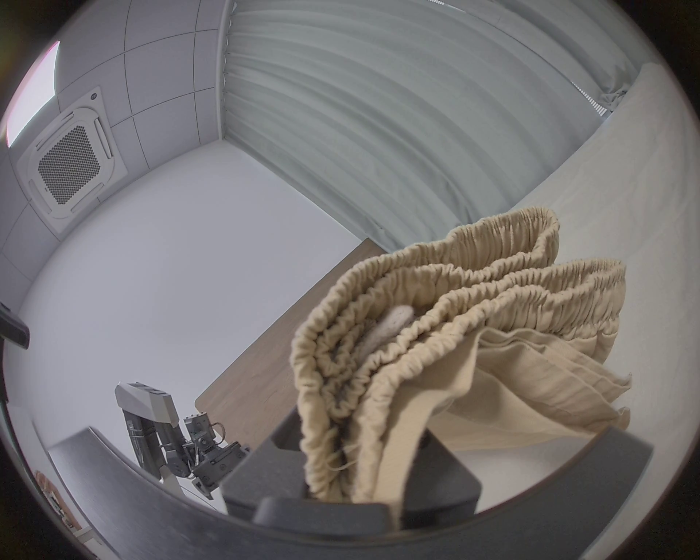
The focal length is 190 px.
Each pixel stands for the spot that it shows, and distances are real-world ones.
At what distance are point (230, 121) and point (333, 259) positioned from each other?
6.015ft

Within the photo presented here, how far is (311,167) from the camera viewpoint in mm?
1267

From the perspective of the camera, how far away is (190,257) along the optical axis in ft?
3.165

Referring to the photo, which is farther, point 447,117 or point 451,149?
point 451,149

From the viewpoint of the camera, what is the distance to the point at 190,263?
3.120 ft

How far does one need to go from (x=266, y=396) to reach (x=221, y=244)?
3.117 ft

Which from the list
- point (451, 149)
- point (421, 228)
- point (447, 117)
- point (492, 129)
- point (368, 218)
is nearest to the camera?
point (492, 129)

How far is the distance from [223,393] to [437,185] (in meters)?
1.513

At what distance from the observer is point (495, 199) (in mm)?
754

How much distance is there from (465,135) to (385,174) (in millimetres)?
497

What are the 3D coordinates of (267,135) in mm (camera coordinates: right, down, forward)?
(-684, -1221, 1267)

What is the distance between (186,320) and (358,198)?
130.1 cm

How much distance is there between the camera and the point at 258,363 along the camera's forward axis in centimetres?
83.1

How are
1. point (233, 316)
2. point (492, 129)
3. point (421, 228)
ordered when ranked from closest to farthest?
point (492, 129) < point (233, 316) < point (421, 228)

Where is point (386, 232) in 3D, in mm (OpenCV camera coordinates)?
(265, -346, 1315)

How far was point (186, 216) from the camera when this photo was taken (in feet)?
3.507

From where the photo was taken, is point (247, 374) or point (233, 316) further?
point (233, 316)

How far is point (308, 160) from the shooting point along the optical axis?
1.242m

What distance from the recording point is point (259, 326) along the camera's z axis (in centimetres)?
94.8

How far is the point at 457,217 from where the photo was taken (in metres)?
0.920

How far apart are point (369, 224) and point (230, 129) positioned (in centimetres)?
182.6

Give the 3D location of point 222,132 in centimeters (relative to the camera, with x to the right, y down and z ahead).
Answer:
(-141.0, -164.1, 150.3)

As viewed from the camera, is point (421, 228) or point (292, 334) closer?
point (292, 334)
